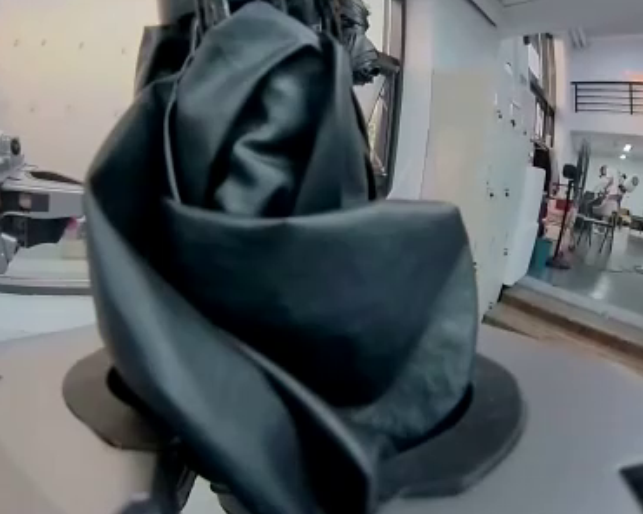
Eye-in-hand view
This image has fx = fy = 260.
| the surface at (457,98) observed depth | 1.33 m |
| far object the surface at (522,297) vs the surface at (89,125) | the surface at (522,297) |
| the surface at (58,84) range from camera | 0.66 m |
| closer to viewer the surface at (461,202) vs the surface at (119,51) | the surface at (119,51) |
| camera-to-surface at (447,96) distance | 1.38 m |
